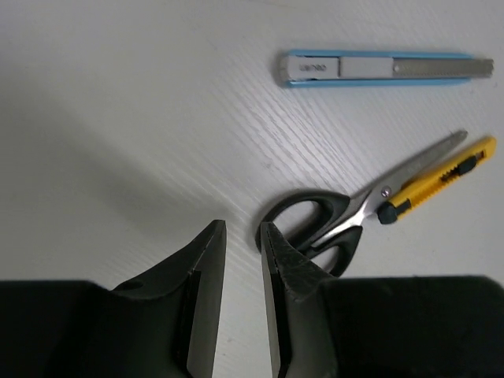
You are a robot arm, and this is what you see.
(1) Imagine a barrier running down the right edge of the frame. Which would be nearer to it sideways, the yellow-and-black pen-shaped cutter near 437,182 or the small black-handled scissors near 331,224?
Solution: the yellow-and-black pen-shaped cutter
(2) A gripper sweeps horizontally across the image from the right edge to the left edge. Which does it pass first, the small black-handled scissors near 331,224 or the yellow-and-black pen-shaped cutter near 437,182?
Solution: the yellow-and-black pen-shaped cutter
